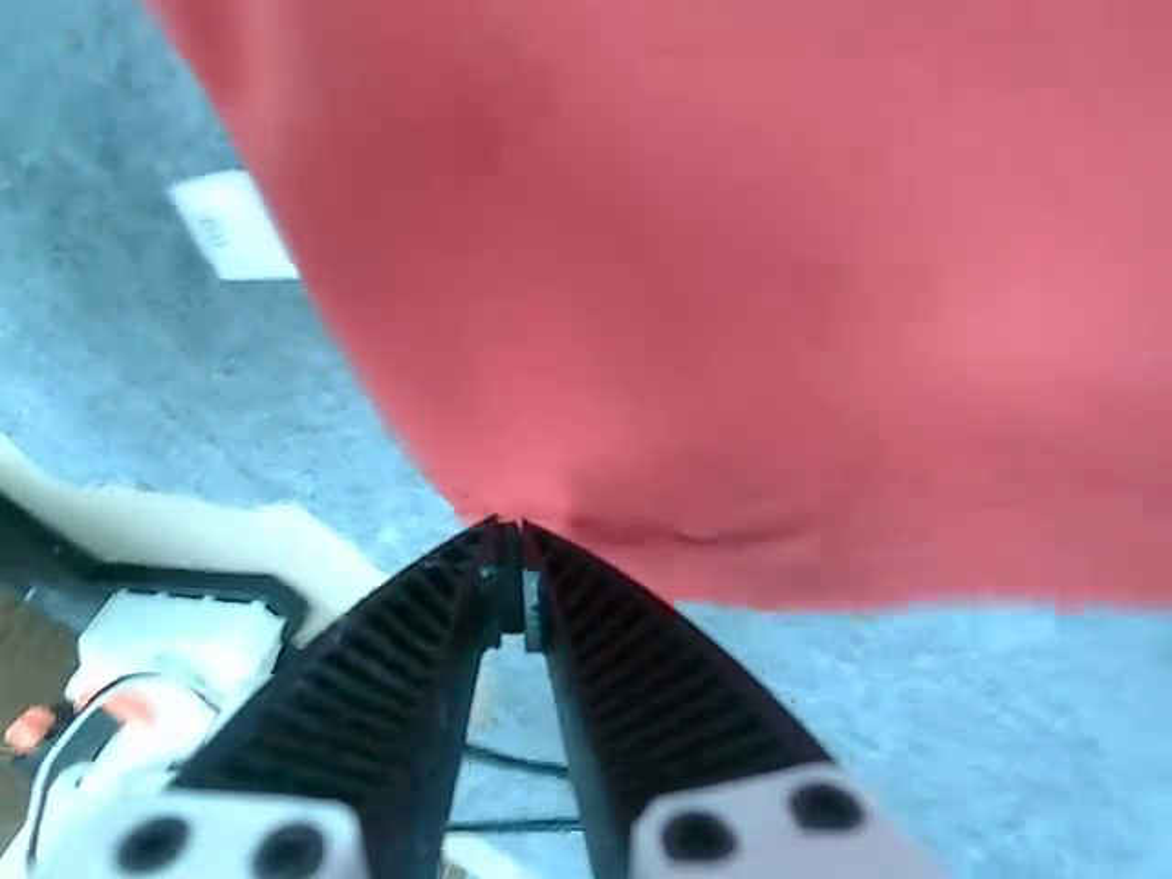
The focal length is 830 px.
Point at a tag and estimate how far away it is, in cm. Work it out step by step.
Location: (222, 209)
Edge pixels: (206, 177), (257, 278)
Apparent size = √((257 - 206)² + (278 - 177)²) = 113 px
Real size ≈ 1.9 cm
Depth = focal length · real size / apparent size = 830 · 1.9 / 113 = 14.0 cm
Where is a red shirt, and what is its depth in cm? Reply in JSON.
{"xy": [771, 297], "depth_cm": 13.3}
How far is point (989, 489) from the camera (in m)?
0.147
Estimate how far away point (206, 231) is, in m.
0.144
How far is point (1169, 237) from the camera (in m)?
0.114
